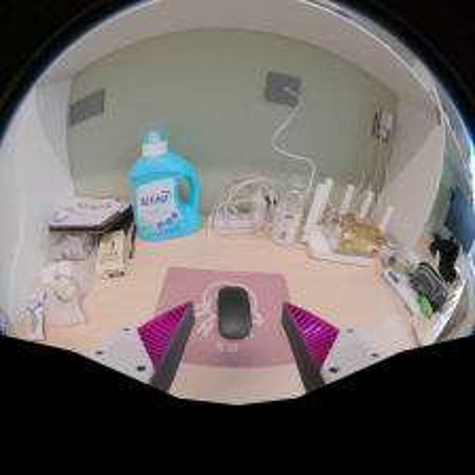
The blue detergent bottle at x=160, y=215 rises 26.4 cm from the table.
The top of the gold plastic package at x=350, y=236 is 11.3 cm above the table.
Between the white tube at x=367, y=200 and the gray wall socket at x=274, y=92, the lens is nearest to the gray wall socket.
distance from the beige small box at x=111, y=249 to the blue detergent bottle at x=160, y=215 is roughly 15.2 cm
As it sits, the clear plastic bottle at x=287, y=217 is 17.7 cm tall.
